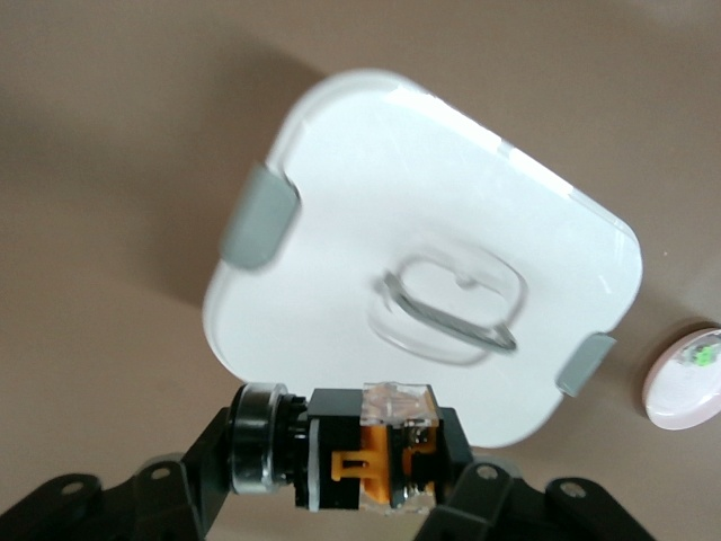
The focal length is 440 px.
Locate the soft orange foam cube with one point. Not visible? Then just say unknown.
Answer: unknown
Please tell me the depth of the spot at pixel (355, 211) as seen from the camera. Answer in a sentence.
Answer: It's roughly 28.6 centimetres from the lens.
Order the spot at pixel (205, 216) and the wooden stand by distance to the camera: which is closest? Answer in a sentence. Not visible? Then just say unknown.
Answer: unknown
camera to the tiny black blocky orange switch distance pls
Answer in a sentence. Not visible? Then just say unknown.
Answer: I'd say 12.8 centimetres.
